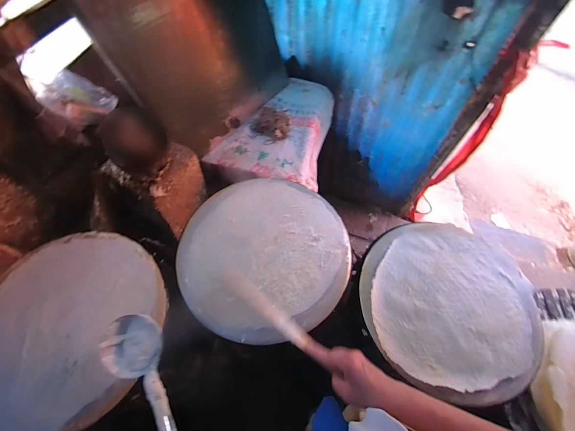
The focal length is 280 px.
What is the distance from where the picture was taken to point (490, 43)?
73.8 cm

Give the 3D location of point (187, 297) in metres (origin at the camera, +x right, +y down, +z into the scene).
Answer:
(-0.206, 0.169, 0.574)

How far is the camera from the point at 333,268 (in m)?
0.598

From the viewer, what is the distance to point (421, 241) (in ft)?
2.196

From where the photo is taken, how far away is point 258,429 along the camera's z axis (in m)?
0.918

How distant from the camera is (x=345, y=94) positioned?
3.505 feet

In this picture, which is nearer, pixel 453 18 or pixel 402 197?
pixel 453 18

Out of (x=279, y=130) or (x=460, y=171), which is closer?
(x=279, y=130)

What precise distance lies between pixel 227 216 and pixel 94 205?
496 mm

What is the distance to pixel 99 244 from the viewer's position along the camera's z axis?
2.024ft

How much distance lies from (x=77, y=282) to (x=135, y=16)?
60.8 cm

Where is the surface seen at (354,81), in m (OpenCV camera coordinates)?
(0.241, -0.485, 1.005)

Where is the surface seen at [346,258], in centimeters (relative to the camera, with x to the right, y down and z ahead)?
(13.0, 9.6, 61.6)

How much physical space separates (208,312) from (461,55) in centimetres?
95.1

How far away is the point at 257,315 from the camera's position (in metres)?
0.549

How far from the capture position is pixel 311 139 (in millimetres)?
950

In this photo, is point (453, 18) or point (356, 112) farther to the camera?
point (356, 112)

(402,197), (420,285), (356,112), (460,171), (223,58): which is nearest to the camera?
(420,285)

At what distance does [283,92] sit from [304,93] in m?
0.077

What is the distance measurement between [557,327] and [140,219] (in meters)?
1.260

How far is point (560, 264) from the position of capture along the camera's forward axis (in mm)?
1772

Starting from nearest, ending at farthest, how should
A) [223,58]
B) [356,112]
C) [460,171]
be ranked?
[223,58]
[356,112]
[460,171]

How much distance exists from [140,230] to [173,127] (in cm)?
45.6
